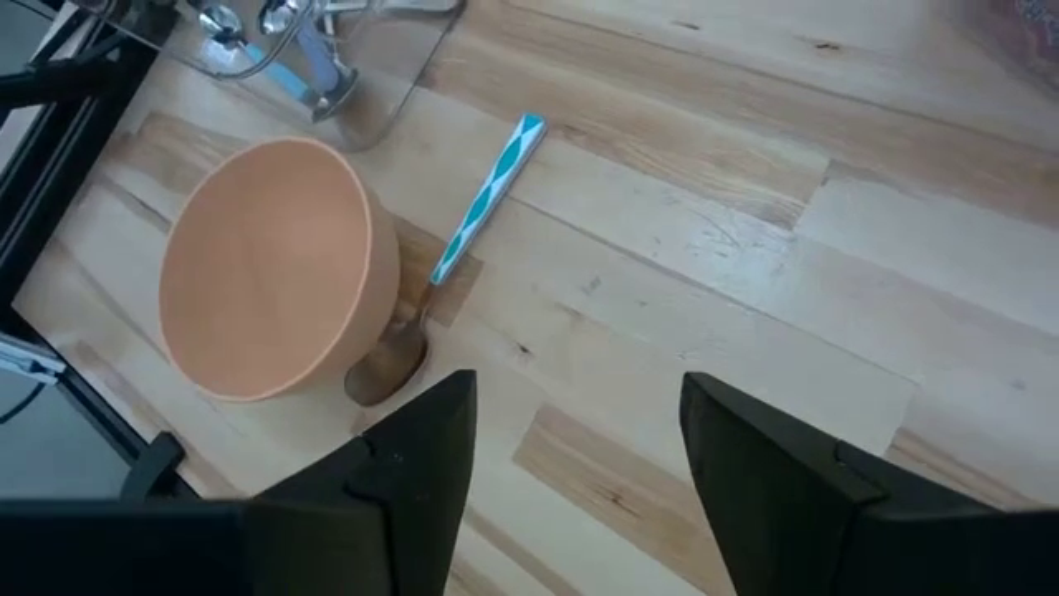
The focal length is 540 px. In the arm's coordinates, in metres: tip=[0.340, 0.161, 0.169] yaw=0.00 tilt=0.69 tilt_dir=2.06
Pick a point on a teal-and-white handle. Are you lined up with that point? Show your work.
Teal-and-white handle: pixel (483, 204)
Where the gripper would land, going straight down: (681, 414)
Gap right in the picture ≈ -0.106 m
Gap up in the picture ≈ 0.125 m
Picture right, in the arm's axes = (cos(yaw), sin(yaw)) = (cos(0.00), sin(0.00)) = (1.000, 0.000)
Picture up, in the arm's axes = (-sin(yaw), cos(yaw)) = (0.000, 1.000)
Move = gap right × picture right + gap up × picture up = -0.106 × (1.000, 0.000) + 0.125 × (0.000, 1.000) = (-0.106, 0.125) m
New position = tip + move = (0.340, 0.161) + (-0.106, 0.125) = (0.234, 0.286) m
Length of the move = √((-0.106)² + 0.125²) = 0.164 m
Lined up (within 0.02 m)? 0.164 ≥ 0.02, so no
